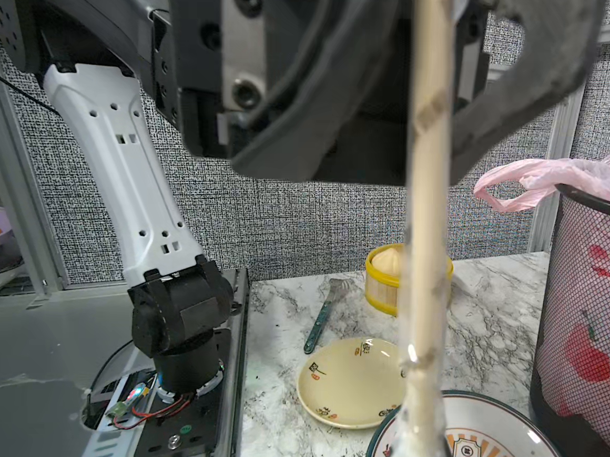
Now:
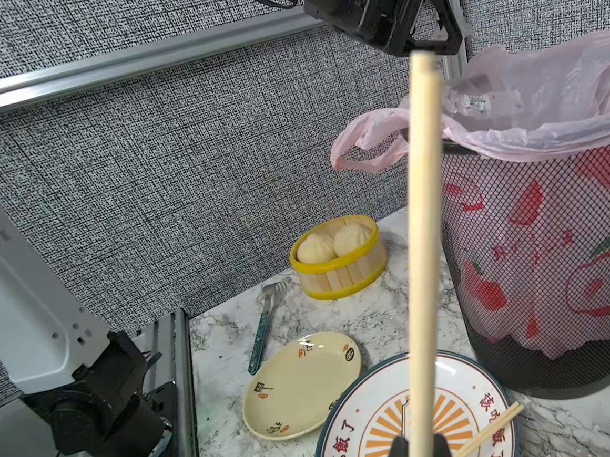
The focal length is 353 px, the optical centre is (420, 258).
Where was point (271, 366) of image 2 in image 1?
[327, 353]
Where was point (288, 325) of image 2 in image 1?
[346, 322]
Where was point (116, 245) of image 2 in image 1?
[221, 190]
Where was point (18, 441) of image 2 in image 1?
[75, 326]
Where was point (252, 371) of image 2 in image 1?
[306, 350]
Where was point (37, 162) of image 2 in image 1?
hidden
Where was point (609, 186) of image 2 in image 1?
out of view
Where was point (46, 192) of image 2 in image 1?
hidden
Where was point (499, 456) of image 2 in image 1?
out of view
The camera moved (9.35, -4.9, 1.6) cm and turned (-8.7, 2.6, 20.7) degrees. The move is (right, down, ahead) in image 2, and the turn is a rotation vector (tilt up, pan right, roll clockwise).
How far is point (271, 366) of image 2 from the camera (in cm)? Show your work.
Match in image 1: (327, 353)
Lens distortion: small, but non-square pixels can throw off triangulation
Depth by eye ~ 48.5 cm
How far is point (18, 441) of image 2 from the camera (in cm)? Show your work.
Match in image 1: (75, 326)
Lens distortion: small, but non-square pixels can throw off triangulation
Depth by eye ~ 49.4 cm
